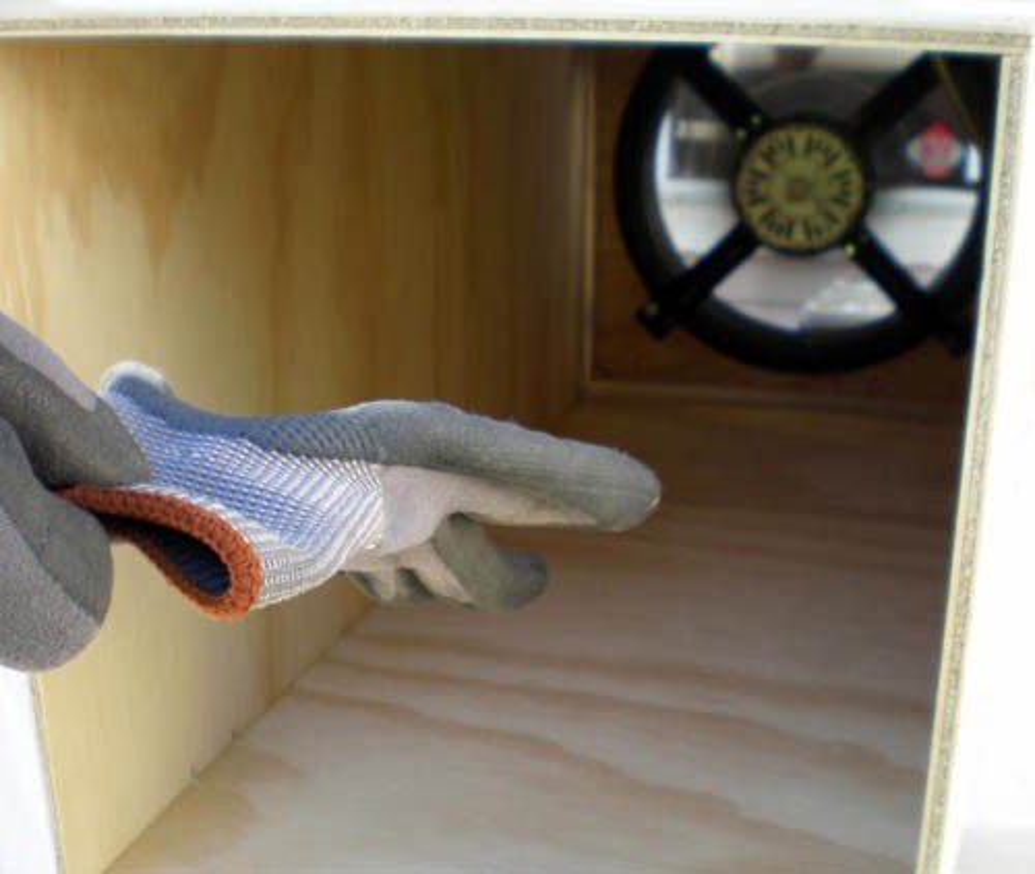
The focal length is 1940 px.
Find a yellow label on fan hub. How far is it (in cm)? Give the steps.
Pixel: (800, 187)
Edge pixels: (764, 243), (837, 133)
Span in pixels = √((837 − 764)² + (243 − 133)²) = 132 px
True span ≈ 10.9 cm
Distance from the camera = focal length × true span ÷ span in pixels = 1940 × 10.9 ÷ 132 = 160.2 cm
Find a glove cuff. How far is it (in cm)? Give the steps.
Pixel: (183, 545)
Edge pixels: (75, 487), (257, 595)
Span in pixels = √((257 − 75)² + (595 − 487)²) = 212 px
True span ≈ 7.4 cm
Distance from the camera = focal length × true span ÷ span in pixels = 1940 × 7.4 ÷ 212 = 67.7 cm
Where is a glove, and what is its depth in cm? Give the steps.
Pixel: (350, 498)
Edge pixels: (73, 489), (653, 506)
Span in pixels = √((653 − 73)² + (506 − 489)²) = 580 px
True span ≈ 22.0 cm
Distance from the camera = focal length × true span ÷ span in pixels = 1940 × 22.0 ÷ 580 = 73.6 cm
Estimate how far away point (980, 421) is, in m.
0.758
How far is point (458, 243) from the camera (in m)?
1.291
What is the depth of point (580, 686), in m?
1.067
